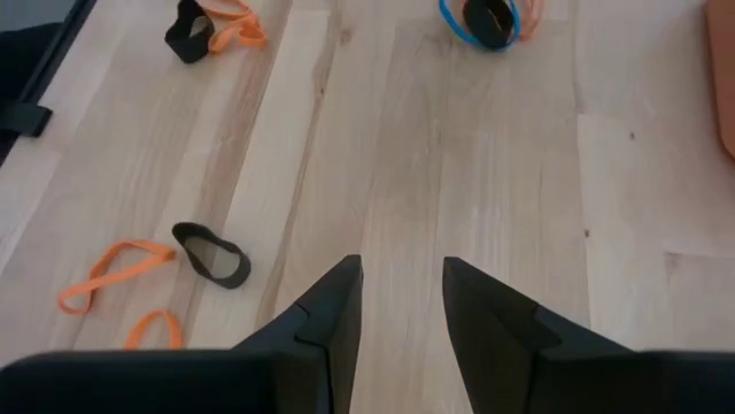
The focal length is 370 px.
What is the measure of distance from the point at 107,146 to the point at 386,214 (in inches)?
8.54

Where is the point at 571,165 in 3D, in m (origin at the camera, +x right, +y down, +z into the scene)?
(0.138, -0.030, 0.254)

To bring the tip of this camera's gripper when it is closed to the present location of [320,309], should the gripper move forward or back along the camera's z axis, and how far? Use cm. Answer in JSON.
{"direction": "back", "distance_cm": 3.8}

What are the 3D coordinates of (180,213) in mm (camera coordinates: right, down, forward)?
(-130, 3, 254)

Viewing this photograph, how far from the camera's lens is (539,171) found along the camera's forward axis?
25.3cm

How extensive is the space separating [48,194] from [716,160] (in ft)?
1.526

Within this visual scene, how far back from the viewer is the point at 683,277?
0.728 feet

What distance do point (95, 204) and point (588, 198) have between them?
1.107 ft

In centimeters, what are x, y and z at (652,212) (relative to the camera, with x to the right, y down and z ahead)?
(18.2, 0.2, 23.8)

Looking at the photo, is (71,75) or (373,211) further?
(71,75)

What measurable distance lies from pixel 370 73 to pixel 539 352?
0.268m

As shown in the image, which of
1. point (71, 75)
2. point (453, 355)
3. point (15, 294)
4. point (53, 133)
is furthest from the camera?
point (71, 75)

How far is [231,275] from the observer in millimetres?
221

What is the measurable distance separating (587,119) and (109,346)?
0.350 metres

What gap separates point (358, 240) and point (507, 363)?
0.579ft

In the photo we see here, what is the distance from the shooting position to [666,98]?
0.270m

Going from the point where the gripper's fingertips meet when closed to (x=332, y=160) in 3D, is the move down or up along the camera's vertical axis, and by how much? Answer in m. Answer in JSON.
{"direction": "up", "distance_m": 0.053}

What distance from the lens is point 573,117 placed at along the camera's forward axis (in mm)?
268

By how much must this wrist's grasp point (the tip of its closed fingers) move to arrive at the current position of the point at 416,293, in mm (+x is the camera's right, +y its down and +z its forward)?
(17, 33, 117)

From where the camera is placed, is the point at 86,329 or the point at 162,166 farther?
the point at 162,166

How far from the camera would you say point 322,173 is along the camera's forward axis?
0.856 feet

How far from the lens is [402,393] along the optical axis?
0.206 metres

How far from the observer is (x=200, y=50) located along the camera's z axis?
299mm

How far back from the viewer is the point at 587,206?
242 millimetres

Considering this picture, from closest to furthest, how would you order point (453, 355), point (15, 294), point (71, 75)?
point (453, 355), point (15, 294), point (71, 75)

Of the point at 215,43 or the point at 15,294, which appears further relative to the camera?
the point at 215,43

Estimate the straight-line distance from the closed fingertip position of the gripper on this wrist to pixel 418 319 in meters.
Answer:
0.122
